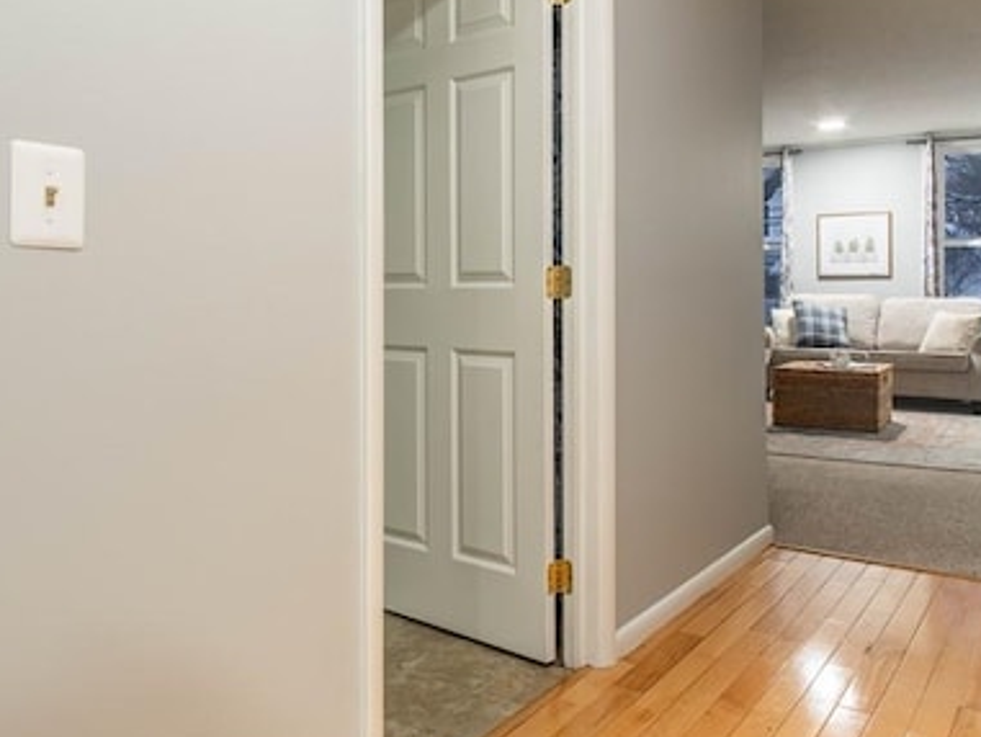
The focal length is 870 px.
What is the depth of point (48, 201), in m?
1.062
